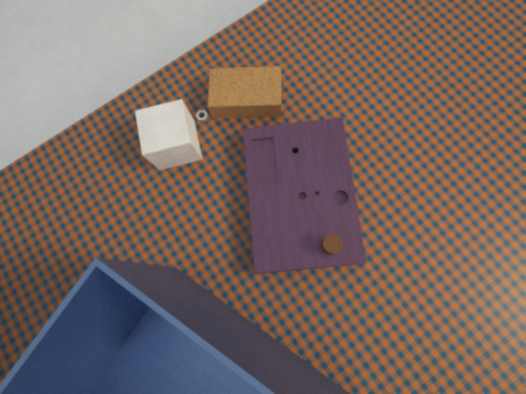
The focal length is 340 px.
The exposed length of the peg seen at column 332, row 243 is 21 millimeters.
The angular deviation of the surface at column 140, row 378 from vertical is 90°.
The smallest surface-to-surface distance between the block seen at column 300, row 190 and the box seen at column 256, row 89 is 22 millimeters.
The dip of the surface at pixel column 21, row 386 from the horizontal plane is 90°.
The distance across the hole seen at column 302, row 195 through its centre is 8 millimeters.
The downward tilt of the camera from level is 76°.
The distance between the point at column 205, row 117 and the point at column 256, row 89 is 72 millimeters.
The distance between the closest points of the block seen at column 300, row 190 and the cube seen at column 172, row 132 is 54 millimeters.
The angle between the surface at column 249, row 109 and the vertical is 1°.
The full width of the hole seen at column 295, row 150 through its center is 8 millimeters.
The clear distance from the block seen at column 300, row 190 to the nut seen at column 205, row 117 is 54 millimeters.
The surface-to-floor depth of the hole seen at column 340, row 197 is 6 millimeters.
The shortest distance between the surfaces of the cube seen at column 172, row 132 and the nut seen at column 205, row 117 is 5 millimeters.
